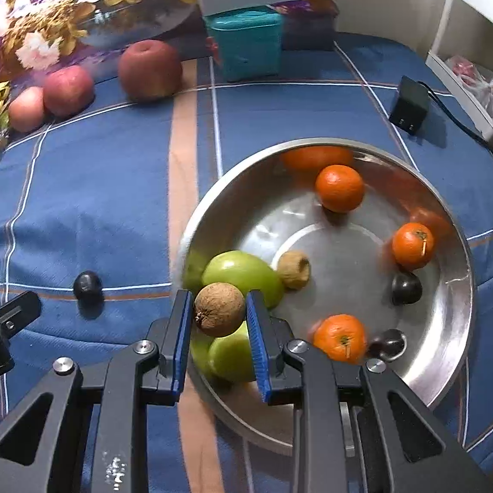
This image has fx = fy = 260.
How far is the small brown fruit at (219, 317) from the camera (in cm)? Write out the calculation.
True size ≈ 2.6 cm
Edges: (219, 282), (219, 337)
Size in the image = 337 − 282 = 55 px
Distance = focal length × true size ÷ size in the image = 260 × 2.6 ÷ 55 = 12.3 cm
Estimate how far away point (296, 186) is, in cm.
20.9
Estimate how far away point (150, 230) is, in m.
0.211
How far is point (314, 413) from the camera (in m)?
0.050
